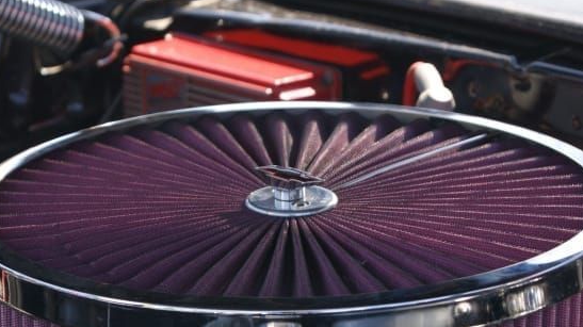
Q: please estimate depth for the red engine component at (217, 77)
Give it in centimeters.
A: 165.0 cm.
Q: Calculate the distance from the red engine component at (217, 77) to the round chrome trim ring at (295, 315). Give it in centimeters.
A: 66.6 cm.
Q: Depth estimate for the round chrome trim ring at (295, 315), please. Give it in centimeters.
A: 100.9 cm.
